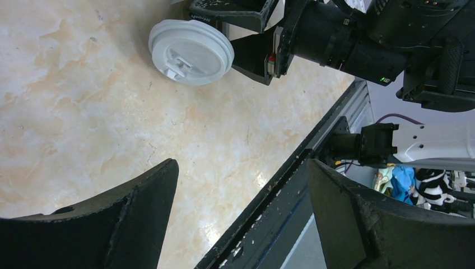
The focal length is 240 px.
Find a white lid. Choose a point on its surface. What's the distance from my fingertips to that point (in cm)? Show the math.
Where the fingertips would meet: at (241, 166), depth: about 14.9 cm
White lid: at (192, 50), depth: about 23.8 cm
Forward = object depth - fingertip depth = 23.8 - 14.9 = 8.9 cm
Right of the fingertips: about -4.8 cm
Down from the fingertips: about -10.2 cm
Total distance = sqrt(forward^2 + right^2 + down^2) = sqrt(8.9^2 + (-4.8)^2 + (-10.2)^2) = 14.4 cm
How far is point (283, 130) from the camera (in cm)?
45.8
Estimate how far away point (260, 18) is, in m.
0.204
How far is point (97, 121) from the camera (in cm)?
23.9
